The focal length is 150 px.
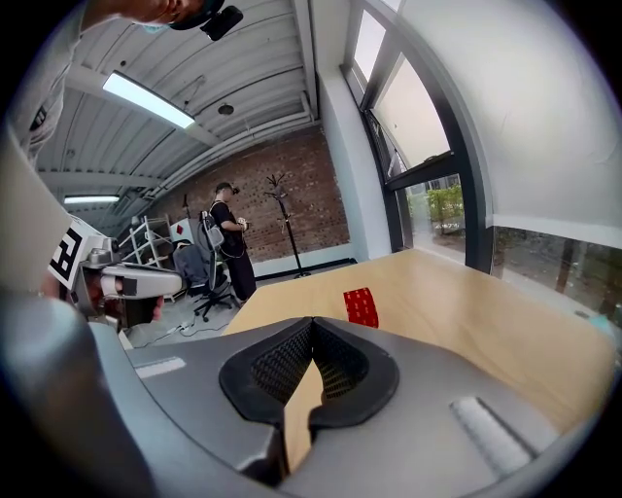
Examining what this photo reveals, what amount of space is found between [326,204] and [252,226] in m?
1.43

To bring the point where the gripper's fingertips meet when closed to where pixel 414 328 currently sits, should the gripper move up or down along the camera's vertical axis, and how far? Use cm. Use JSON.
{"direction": "down", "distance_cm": 7.5}

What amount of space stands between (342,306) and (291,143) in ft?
9.23

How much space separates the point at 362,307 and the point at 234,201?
298.8cm

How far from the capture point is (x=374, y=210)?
4.392 feet

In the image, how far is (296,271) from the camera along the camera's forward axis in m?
2.79

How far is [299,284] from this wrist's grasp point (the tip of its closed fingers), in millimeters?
387

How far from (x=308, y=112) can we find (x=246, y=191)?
5.627 feet

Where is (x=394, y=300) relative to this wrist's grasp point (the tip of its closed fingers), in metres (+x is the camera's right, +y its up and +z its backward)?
(0.175, -0.057, -0.160)

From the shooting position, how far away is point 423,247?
1168 mm

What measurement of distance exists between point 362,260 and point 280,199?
4.772ft

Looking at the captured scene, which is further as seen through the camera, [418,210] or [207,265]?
[207,265]

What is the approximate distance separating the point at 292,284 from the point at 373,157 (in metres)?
1.40

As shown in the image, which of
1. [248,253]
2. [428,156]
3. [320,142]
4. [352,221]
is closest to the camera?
[428,156]

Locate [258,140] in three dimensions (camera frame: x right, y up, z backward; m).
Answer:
(-0.972, 1.908, -2.216)

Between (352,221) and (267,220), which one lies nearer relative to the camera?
(352,221)

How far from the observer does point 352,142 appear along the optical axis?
120.9 cm

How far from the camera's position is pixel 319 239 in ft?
8.62

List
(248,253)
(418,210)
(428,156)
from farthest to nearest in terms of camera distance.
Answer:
(248,253) > (418,210) > (428,156)

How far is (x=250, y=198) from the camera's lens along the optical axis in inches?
99.83

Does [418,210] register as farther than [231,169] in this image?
No

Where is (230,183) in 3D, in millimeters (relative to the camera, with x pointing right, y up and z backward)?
(-1564, 1212, -2483)

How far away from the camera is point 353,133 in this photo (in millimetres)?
1188

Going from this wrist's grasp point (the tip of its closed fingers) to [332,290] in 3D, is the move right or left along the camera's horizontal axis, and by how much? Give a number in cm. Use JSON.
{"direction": "right", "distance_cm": 6.4}

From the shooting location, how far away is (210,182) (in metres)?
2.49

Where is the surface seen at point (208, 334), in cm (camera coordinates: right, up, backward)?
(-120.9, -102.9, -134.5)

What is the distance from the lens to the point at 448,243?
83.2 cm
